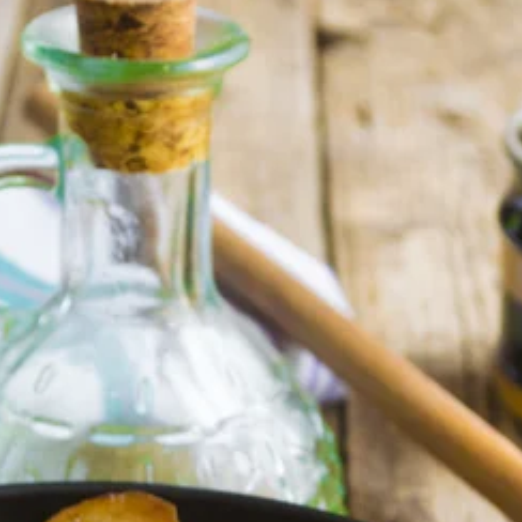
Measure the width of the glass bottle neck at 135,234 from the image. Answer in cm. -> ~4.6 centimeters
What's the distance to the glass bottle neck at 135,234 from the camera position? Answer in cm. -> ~72.3 centimeters
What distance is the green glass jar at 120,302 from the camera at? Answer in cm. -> ~73.8 centimeters
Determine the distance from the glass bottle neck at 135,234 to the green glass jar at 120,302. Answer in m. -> ~0.023 meters
